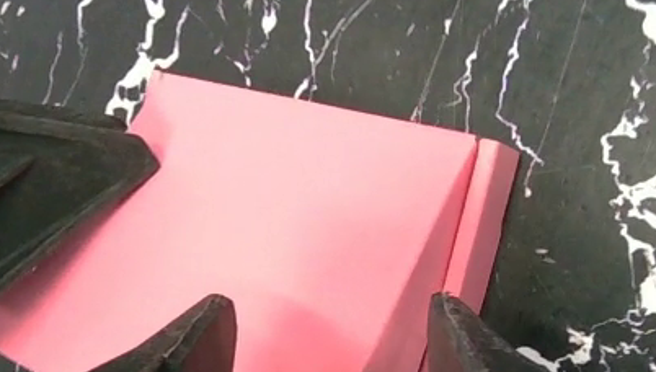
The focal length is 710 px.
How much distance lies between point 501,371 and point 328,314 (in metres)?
0.085

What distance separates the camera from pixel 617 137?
7.67 inches

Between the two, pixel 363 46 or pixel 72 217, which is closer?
pixel 72 217

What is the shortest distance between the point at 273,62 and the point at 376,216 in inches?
3.76

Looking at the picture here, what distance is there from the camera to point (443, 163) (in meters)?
0.183

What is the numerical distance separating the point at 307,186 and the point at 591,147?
0.081 m

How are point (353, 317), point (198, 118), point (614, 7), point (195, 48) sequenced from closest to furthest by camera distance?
point (353, 317), point (614, 7), point (198, 118), point (195, 48)

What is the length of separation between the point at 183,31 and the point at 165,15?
12 mm

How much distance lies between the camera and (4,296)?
0.744ft

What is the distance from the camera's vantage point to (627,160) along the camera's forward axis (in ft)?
0.633

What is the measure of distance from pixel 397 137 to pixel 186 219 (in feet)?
0.217

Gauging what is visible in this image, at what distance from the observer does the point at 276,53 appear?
25.7 centimetres

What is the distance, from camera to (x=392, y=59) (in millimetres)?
233

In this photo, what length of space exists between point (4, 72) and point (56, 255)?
146 millimetres

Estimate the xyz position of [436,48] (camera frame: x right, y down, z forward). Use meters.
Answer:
(0.035, -0.043, 0.226)

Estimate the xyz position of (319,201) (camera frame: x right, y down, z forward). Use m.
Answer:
(-0.002, 0.004, 0.193)

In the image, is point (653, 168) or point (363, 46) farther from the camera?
point (363, 46)

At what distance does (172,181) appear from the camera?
0.217m

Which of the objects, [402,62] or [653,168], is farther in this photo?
[402,62]

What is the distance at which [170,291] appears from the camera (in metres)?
0.200

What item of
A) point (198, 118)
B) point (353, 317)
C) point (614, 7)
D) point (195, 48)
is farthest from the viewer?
point (195, 48)

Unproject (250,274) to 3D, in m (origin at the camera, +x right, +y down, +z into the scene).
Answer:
(-0.021, 0.024, 0.191)

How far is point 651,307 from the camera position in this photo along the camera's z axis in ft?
0.609
